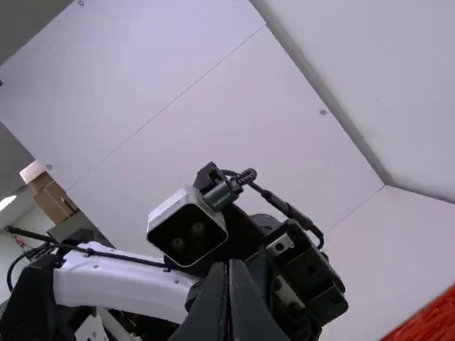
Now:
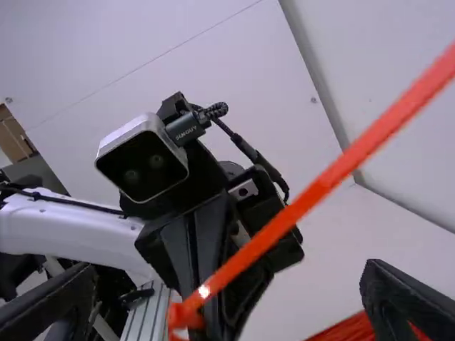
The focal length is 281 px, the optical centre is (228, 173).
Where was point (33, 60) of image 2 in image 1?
[65, 128]
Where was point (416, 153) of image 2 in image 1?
[436, 141]
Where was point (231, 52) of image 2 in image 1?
[236, 84]
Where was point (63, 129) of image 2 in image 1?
[97, 183]
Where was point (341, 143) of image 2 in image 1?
[361, 149]
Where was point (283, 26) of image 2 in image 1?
[279, 51]
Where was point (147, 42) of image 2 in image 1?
[159, 92]
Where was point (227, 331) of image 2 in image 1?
moved
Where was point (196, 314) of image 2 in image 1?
moved
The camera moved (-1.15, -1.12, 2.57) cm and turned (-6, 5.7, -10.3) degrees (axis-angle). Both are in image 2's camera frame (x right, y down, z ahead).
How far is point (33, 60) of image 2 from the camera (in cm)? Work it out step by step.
Match in image 1: (65, 128)
Lens distortion: small
Corrected for the turn = (65, 128) rotated by (6, -5.7, 10.3) degrees = (35, 59)
Shift in x = 35 - 33 = 2 px, too small to triangulate
Estimated depth ≈ 71.9 cm
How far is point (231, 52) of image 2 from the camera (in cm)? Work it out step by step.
Match in image 1: (236, 84)
Lens distortion: small
Corrected for the turn = (236, 84) rotated by (6, -5.7, 10.3) degrees = (227, 51)
Shift in x = 227 - 231 = -4 px, too small to triangulate
Estimated depth ≈ 76.5 cm
